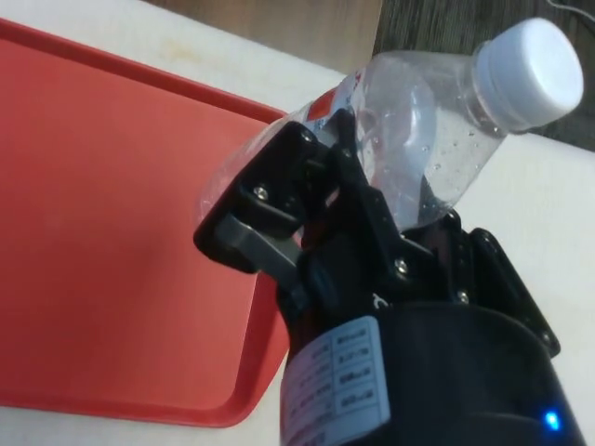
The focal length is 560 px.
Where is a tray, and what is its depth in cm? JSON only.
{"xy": [123, 325], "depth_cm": 42.8}
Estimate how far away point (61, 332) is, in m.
0.412
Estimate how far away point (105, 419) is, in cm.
41.9
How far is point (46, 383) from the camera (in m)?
0.405
